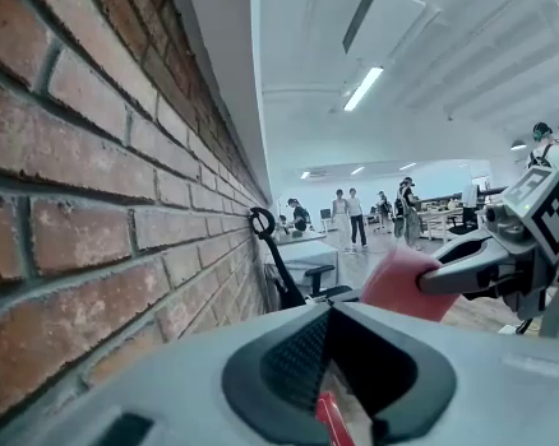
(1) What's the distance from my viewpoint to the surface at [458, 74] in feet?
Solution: 6.8 ft
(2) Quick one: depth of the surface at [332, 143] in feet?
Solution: 13.3 ft
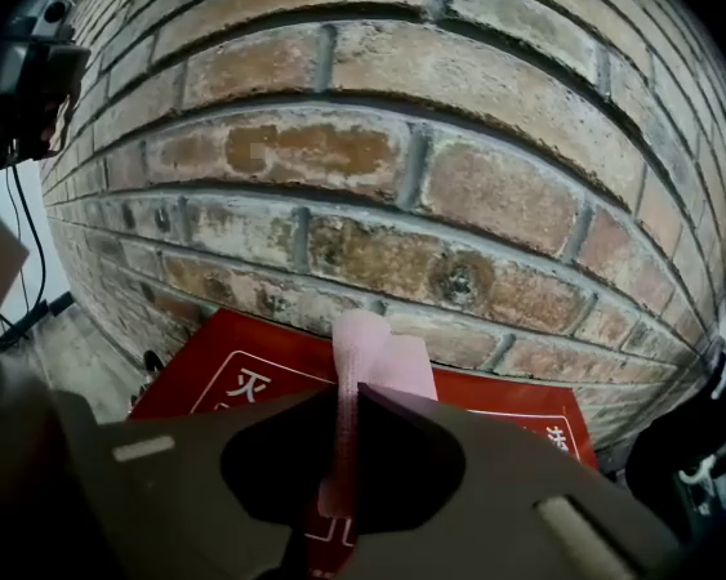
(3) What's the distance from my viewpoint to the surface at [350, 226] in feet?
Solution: 0.4 ft
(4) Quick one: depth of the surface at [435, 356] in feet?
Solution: 0.5 ft
